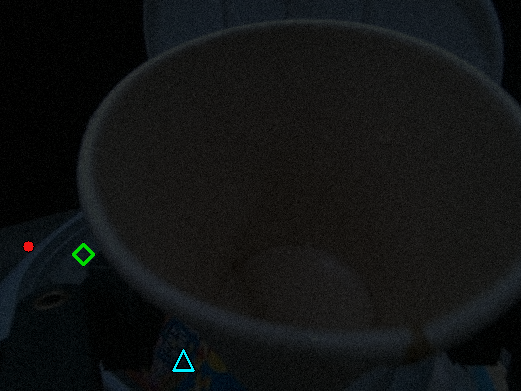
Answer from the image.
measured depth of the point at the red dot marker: 1.42 m
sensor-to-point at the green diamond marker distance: 0.20 m
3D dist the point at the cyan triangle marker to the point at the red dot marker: 1.49 m
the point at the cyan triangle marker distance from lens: 0.23 m
